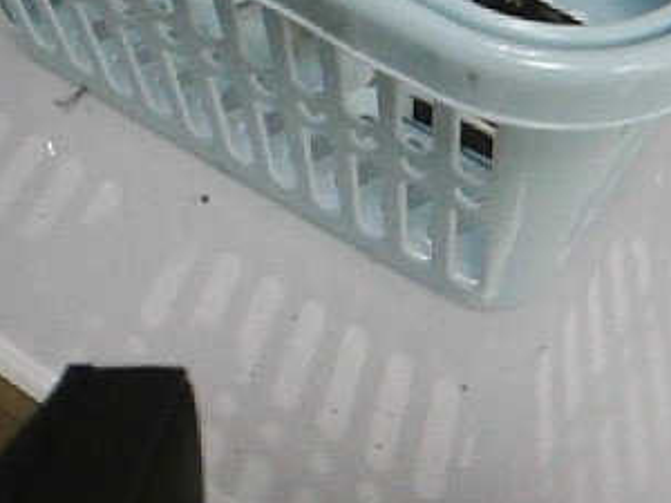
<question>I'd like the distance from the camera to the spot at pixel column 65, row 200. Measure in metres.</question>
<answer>0.437 m or so.</answer>
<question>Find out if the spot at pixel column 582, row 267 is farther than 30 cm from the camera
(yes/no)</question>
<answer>yes</answer>
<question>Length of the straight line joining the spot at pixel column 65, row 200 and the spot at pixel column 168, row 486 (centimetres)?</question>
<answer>Somewhere around 35.0 cm.</answer>
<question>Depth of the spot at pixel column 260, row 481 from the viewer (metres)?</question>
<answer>0.381 m.</answer>
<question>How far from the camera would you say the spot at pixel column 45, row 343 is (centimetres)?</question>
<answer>I'd say 40.7 cm.</answer>
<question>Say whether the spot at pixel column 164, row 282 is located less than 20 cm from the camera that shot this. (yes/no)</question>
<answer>no</answer>
